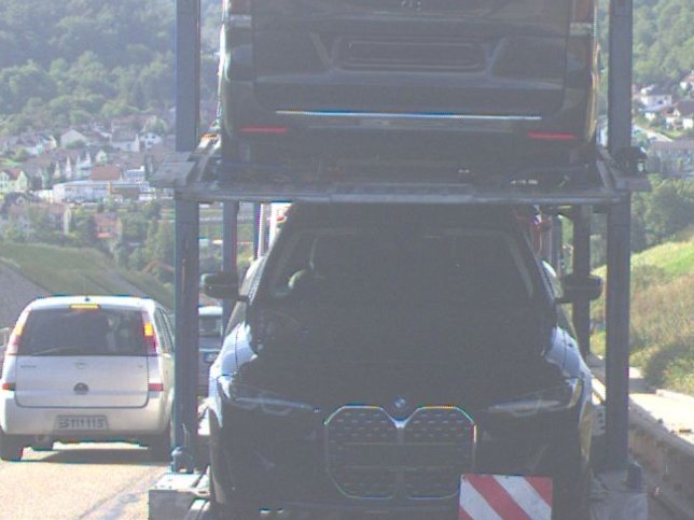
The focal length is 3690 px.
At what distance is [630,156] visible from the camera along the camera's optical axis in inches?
712

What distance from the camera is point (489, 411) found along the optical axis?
16.6 m

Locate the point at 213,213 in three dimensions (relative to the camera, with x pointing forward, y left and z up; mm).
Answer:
(20302, 732, 254)

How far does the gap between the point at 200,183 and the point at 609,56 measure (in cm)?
204

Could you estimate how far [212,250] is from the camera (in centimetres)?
2037

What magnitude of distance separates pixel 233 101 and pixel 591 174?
3.40 meters

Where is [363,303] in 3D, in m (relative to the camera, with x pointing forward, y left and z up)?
(17.65, -0.08, -0.21)

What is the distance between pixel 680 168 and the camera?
18184 millimetres

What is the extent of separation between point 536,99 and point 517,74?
0.20 m

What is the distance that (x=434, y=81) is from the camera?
17.4 metres

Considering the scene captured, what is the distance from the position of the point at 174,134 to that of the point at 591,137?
1.96m

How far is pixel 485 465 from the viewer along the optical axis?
16.6 meters

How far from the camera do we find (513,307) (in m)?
17.3

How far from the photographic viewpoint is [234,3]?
67.6 ft

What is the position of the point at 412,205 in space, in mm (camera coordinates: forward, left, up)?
(17661, -313, 263)

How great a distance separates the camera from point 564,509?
16587 millimetres
